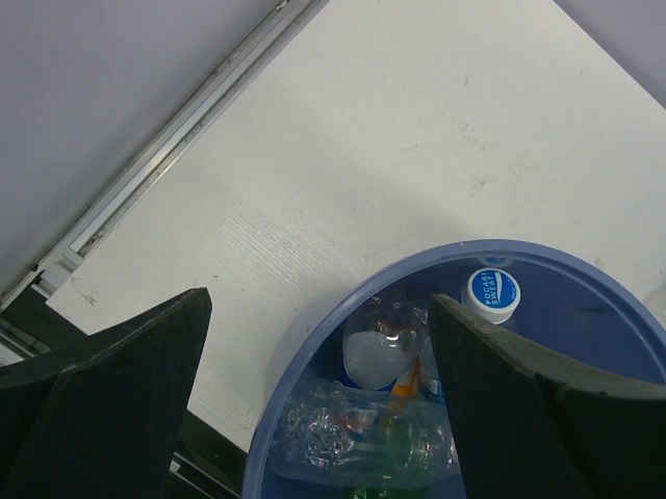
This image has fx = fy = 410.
Q: How far does the camera sit from the spot at <131, 154>? A rough figure will do. Tell me briefly.
A: The estimated depth of the spot at <131, 154> from the camera is 45 cm.
Q: How far does the camera sit from the spot at <365, 64>? A rough figure will do. Tell me briefly.
A: The estimated depth of the spot at <365, 64> from the camera is 49 cm.
Q: How far does the camera sit from the spot at <364, 232>? A rough figure will do. Tell me briefly.
A: The estimated depth of the spot at <364, 232> from the camera is 47 cm.
Q: How far does the camera sit from the spot at <59, 114>? A rough figure will do. Tell me briefly.
A: The estimated depth of the spot at <59, 114> from the camera is 32 cm.
